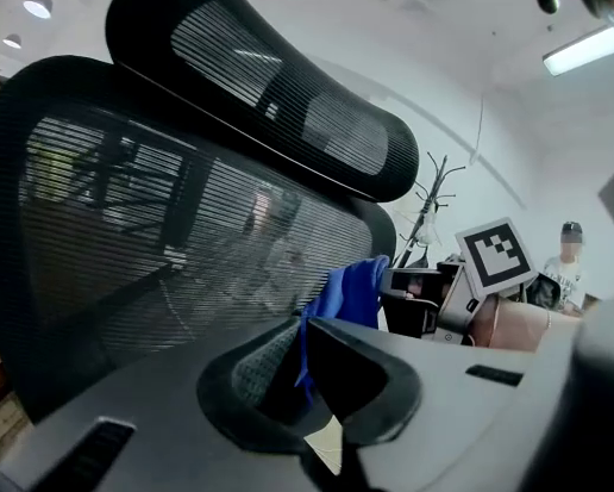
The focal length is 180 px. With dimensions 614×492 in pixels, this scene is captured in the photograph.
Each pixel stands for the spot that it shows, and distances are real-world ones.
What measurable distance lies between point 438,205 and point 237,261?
1486 mm

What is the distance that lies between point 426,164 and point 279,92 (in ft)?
5.55

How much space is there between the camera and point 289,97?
0.15 m

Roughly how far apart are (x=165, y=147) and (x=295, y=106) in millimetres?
129

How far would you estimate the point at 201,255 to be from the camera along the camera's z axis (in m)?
0.15

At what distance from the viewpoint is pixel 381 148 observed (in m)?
0.21

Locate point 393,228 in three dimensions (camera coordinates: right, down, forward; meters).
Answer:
(0.160, -0.031, 0.314)

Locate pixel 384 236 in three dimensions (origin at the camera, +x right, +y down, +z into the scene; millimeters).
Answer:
(142, -16, 314)

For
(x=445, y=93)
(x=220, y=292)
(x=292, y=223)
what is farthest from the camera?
(x=445, y=93)

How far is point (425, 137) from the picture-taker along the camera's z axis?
1264 millimetres

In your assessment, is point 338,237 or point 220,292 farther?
point 338,237

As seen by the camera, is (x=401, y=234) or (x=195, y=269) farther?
(x=401, y=234)

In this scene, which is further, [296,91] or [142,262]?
[296,91]

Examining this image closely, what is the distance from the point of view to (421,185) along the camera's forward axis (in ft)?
4.44

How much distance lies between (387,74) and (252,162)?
184.1 cm

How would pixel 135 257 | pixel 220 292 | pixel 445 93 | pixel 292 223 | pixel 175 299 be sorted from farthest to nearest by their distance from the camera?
pixel 445 93 → pixel 292 223 → pixel 220 292 → pixel 175 299 → pixel 135 257

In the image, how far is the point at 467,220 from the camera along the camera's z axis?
1.45 m

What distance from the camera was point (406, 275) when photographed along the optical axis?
0.18m

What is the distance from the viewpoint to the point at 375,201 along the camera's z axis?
24.3 cm

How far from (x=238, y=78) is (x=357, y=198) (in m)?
0.21

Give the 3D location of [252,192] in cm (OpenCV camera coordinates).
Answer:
(-5.2, -5.1, 16.3)

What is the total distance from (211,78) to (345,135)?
0.517ft

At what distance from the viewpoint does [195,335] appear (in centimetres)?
15.6
